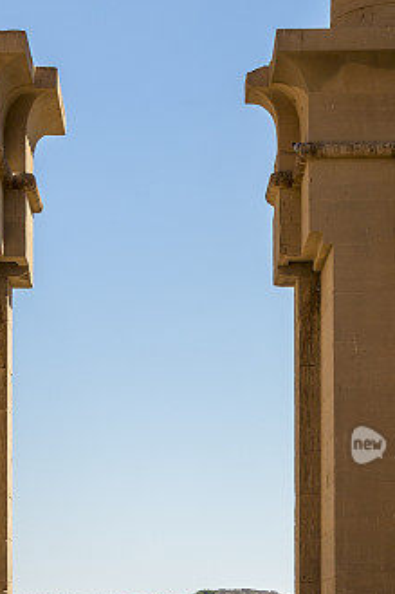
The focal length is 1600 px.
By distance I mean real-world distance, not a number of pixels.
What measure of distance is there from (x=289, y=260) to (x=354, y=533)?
10.3ft

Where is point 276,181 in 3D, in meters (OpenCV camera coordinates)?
(0.82, -1.19, 16.72)

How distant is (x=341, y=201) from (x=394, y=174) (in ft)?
1.92

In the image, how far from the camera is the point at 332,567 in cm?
1494

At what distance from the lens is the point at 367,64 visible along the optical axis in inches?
618

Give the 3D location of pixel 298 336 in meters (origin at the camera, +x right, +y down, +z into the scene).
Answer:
(1.06, 0.42, 16.79)

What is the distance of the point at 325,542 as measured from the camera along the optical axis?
15782mm

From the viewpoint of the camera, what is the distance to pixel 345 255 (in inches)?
606

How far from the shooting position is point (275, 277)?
17.1 metres

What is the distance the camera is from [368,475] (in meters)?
14.9

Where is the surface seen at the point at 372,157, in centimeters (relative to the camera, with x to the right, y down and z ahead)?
(168, -133, 1560)

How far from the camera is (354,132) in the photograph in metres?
15.7

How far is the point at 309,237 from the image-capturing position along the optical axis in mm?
15701

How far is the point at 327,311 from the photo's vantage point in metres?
15.9

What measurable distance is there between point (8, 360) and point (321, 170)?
399cm
